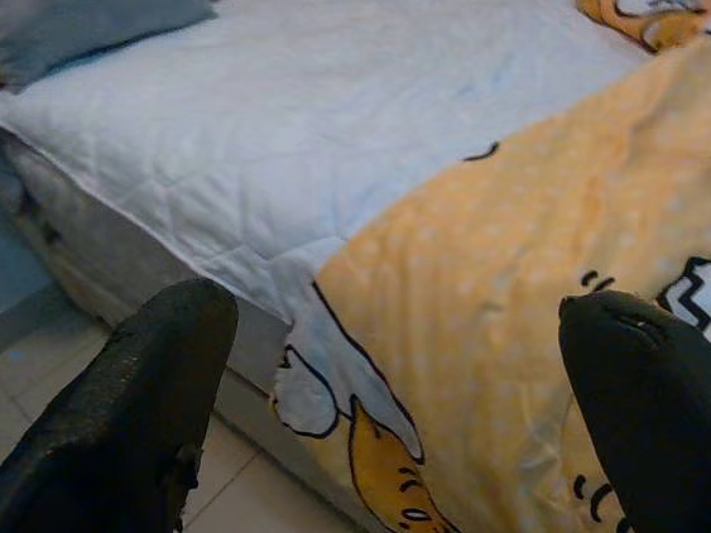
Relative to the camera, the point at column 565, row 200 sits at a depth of 0.40 m.
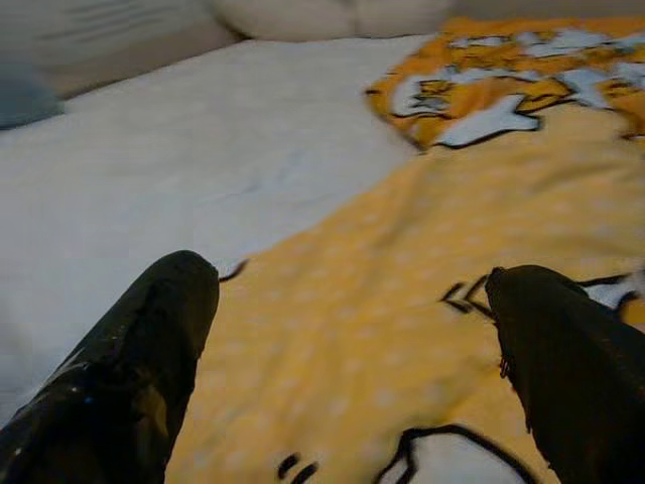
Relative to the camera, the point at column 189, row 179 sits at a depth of 0.55 m.
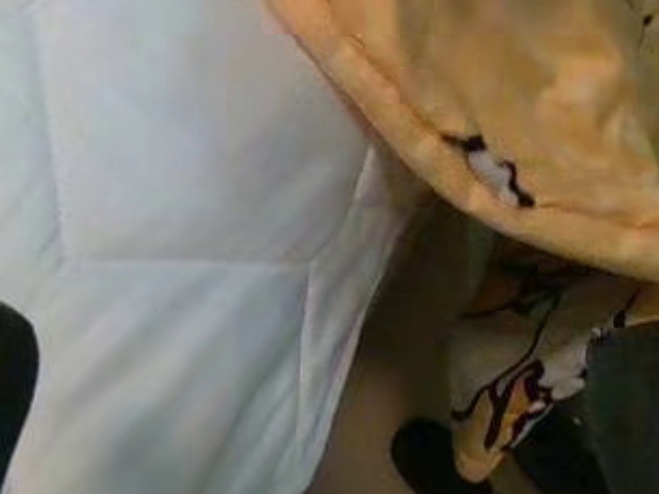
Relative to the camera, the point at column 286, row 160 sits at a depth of 0.31 m.
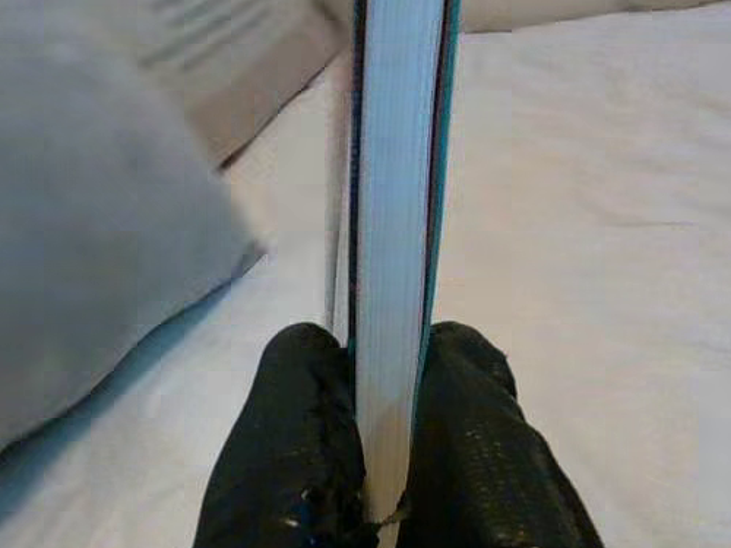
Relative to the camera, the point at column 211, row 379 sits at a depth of 0.37 m.
